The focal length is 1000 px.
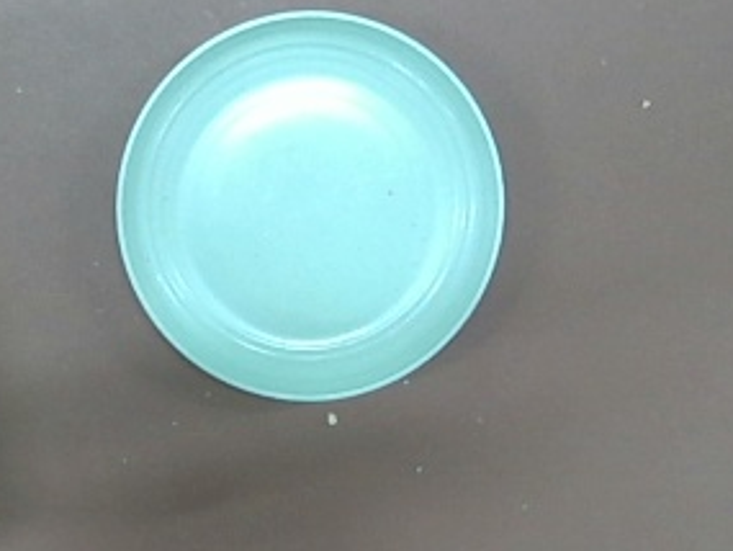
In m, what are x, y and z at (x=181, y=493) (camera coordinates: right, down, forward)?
(-0.104, 0.122, 0.547)

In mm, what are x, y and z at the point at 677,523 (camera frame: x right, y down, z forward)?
(180, 144, 588)

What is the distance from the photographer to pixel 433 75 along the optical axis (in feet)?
1.683

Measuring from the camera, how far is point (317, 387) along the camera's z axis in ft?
1.746

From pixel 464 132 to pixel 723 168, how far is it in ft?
0.492

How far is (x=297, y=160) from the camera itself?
52.5 cm

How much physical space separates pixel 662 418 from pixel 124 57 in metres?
0.356

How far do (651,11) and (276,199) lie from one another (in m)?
0.221

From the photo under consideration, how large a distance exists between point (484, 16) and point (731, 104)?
0.470 ft

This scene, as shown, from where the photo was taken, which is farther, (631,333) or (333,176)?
(631,333)

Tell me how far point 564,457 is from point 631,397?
50 millimetres

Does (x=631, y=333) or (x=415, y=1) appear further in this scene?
(x=631, y=333)

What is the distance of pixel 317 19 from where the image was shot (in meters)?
0.502

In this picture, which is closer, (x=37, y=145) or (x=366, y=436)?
(x=37, y=145)

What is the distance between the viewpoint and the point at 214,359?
20.56 inches

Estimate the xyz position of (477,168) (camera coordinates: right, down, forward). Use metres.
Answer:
(0.056, -0.055, 0.527)

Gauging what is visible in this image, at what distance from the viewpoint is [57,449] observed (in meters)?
0.535

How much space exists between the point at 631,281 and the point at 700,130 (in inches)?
3.50

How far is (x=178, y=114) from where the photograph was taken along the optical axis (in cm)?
50.7

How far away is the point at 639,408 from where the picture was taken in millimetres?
575

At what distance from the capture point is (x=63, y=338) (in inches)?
20.74
